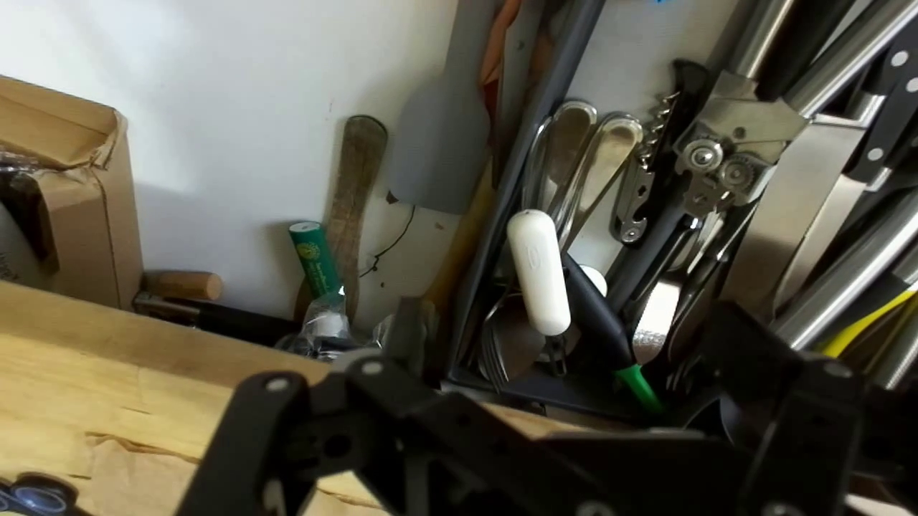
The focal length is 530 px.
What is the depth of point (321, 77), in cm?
31.8
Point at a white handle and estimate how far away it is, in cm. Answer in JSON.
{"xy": [531, 226], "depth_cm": 31.3}
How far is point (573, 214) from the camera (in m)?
0.338
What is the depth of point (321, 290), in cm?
40.5
